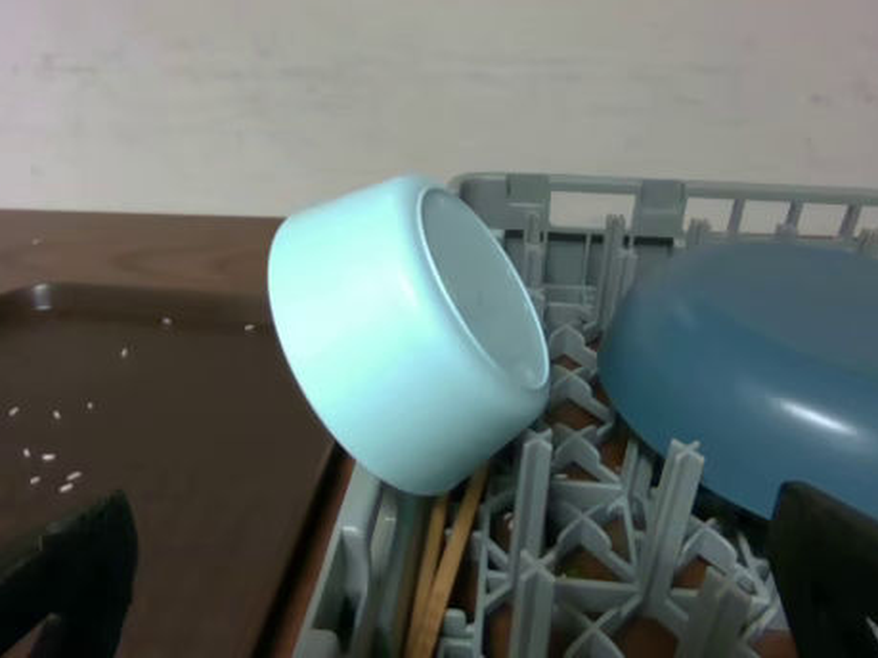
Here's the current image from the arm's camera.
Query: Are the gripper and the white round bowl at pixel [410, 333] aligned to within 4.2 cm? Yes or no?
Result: Yes.
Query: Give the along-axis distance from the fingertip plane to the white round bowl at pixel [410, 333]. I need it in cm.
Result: ~9.4 cm.
